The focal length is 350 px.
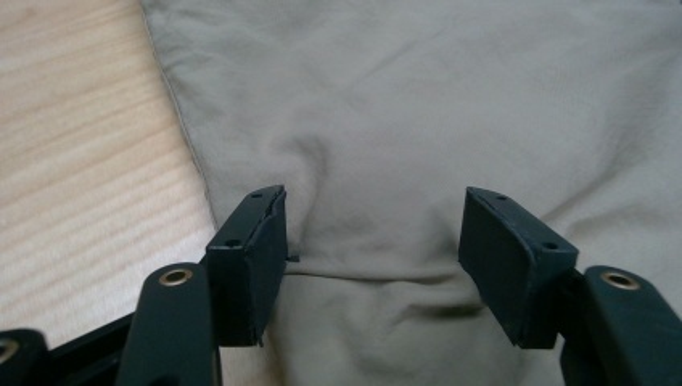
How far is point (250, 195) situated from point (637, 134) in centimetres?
13.9

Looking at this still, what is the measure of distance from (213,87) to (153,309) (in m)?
0.096

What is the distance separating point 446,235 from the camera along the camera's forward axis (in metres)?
0.098

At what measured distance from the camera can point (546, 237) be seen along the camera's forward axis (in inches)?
2.76

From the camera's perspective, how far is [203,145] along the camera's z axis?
0.394ft

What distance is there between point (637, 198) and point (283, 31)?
0.145 meters

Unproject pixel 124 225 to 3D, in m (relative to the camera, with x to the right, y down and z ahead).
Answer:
(-0.071, 0.011, 0.114)

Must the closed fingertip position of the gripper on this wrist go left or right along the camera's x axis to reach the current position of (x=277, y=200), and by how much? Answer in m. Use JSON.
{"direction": "left", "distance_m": 0.026}

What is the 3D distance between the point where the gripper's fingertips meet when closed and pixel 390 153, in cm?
2.0

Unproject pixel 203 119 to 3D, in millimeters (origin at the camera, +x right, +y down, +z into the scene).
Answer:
(-48, -26, 123)

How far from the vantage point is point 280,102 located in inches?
5.03

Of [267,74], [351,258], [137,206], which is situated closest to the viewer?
[351,258]

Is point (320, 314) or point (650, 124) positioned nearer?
point (320, 314)

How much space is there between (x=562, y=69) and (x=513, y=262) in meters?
0.120

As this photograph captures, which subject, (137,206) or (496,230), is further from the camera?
(137,206)

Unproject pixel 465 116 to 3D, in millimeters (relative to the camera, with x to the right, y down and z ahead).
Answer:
(46, -28, 128)

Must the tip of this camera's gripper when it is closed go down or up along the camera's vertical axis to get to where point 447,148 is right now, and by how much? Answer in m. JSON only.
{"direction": "up", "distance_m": 0.021}

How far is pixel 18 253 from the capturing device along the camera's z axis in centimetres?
10.7

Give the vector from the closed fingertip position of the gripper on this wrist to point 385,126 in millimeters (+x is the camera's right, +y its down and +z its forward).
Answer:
(5, -30, 9)

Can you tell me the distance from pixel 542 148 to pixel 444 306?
0.227 ft

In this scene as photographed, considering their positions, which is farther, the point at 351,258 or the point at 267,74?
the point at 267,74

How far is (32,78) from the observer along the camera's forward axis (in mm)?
143

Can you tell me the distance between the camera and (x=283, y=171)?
0.353 ft

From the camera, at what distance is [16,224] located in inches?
4.40

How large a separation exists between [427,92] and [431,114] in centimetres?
1.3

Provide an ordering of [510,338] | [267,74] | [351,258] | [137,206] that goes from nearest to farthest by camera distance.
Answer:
[510,338]
[351,258]
[137,206]
[267,74]

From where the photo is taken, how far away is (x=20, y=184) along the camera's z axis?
0.119 m
